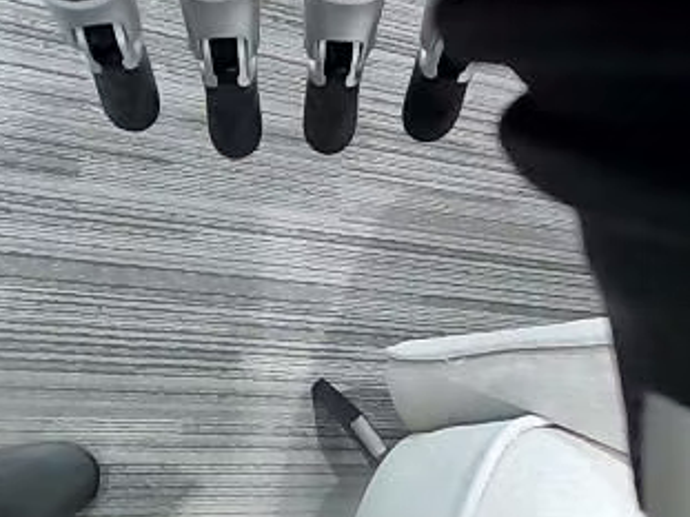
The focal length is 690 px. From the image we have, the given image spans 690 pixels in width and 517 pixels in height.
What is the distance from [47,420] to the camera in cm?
54.8

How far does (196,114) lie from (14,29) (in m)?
0.173

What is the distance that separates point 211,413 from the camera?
0.607 meters

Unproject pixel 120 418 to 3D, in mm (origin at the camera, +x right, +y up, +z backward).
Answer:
(-188, -134, -573)

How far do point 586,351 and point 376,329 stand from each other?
0.276m

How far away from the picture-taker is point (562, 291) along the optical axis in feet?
2.616

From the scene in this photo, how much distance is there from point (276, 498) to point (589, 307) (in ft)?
1.347

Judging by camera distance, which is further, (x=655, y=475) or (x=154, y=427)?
(x=154, y=427)

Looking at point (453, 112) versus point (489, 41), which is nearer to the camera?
point (489, 41)

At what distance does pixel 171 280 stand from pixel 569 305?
443 mm

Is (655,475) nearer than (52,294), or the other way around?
(655,475)

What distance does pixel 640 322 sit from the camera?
0.239ft

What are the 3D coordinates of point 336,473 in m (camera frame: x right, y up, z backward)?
(-0.010, -0.196, -0.649)

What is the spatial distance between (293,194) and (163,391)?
221 mm

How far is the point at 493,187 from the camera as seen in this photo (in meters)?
0.775

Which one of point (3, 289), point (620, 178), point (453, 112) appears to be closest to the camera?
point (620, 178)

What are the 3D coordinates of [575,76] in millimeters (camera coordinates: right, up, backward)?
(20, 16, -62)

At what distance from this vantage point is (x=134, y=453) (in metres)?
0.574

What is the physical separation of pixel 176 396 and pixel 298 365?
0.116 m

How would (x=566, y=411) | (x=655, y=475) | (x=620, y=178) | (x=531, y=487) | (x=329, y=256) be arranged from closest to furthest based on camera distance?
(x=620, y=178)
(x=655, y=475)
(x=531, y=487)
(x=566, y=411)
(x=329, y=256)

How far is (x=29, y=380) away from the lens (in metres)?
0.545

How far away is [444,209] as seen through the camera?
74.2cm

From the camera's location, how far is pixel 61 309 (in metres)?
0.561
